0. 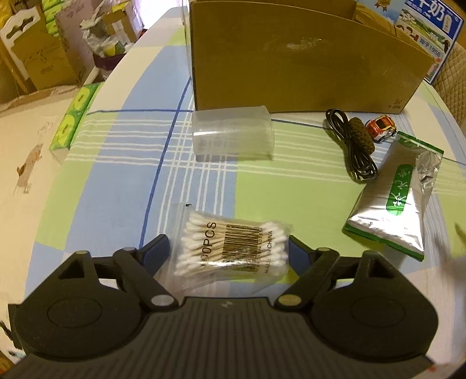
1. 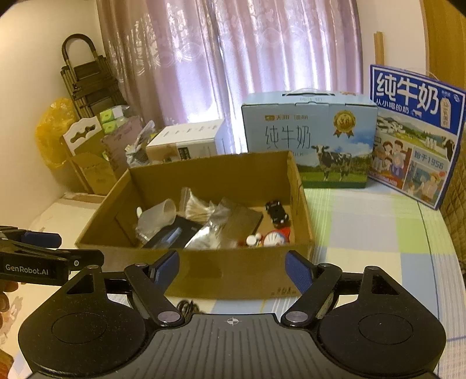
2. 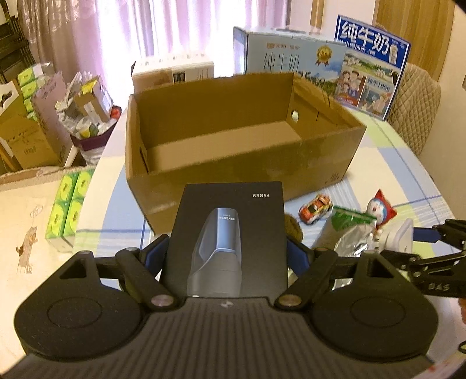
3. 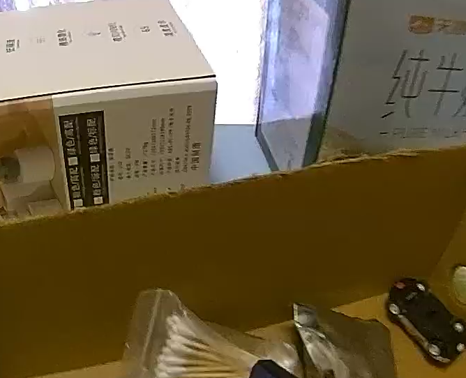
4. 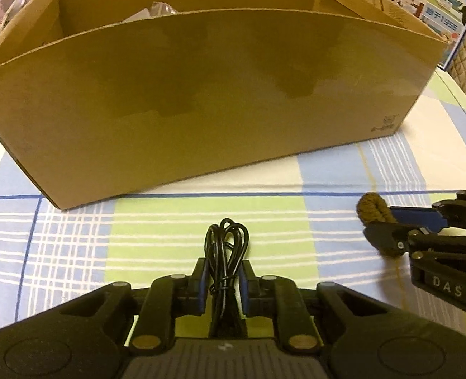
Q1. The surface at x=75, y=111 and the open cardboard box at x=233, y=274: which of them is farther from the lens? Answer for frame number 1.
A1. the surface at x=75, y=111

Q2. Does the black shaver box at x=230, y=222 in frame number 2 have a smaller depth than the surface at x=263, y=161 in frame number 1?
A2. yes

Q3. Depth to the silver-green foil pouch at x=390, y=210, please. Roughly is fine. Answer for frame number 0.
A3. approximately 149 mm

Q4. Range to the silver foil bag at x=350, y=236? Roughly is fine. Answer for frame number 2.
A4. approximately 248 mm

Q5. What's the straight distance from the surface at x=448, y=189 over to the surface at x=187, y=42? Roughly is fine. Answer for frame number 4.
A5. approximately 291 mm

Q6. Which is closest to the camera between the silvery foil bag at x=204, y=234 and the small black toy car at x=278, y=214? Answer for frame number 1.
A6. the silvery foil bag

